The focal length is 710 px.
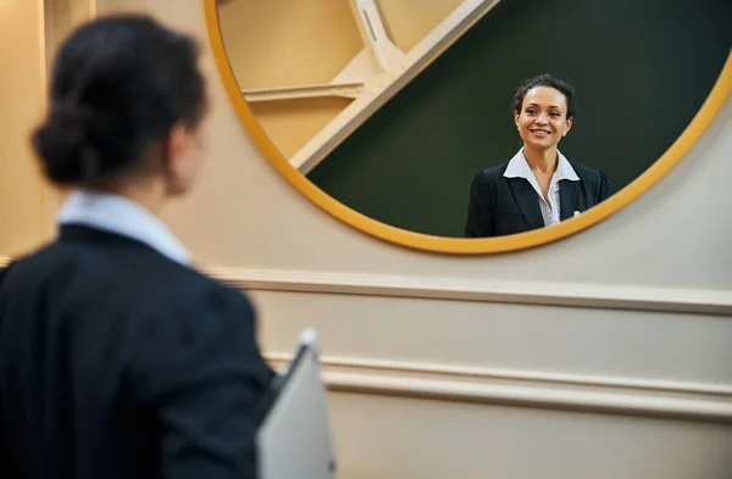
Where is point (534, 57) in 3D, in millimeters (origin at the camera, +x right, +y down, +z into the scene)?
(315, -339, 1318)

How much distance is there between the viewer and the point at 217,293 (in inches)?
26.3

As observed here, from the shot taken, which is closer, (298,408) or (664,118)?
(298,408)

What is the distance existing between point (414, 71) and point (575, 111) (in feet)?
1.05

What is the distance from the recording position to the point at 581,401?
1382mm

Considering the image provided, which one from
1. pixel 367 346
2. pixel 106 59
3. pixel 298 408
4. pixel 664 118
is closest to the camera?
pixel 106 59

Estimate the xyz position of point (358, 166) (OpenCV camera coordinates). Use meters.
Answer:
(-0.02, -0.15, 1.46)

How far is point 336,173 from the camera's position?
1.48 metres

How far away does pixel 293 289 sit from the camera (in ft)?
5.05

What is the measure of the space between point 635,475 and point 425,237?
2.07ft

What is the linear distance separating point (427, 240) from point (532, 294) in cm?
23

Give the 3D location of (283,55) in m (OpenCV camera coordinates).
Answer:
(-0.17, -0.39, 1.49)

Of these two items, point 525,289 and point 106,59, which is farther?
point 525,289

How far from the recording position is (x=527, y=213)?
1391mm

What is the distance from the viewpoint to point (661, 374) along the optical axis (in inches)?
53.4

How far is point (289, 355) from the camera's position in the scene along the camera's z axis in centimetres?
158

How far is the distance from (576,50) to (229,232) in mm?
813

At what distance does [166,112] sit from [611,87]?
90 cm

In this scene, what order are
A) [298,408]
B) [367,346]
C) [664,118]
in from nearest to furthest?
[298,408]
[664,118]
[367,346]

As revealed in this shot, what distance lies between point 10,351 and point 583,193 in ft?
3.33

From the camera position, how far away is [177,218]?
1.60 m

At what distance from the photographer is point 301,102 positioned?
148 centimetres

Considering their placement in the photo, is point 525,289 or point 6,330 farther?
point 525,289
